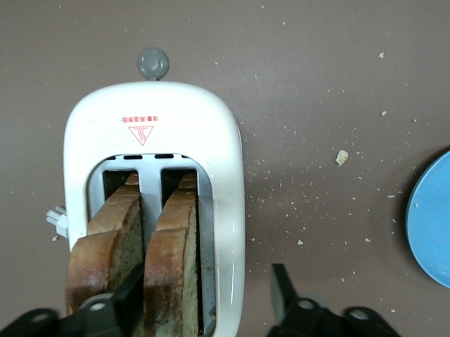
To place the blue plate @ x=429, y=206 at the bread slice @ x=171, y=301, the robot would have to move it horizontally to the left in the image.
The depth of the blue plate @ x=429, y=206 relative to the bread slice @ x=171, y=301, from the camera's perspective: farther.
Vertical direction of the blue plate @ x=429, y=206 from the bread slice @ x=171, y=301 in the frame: up
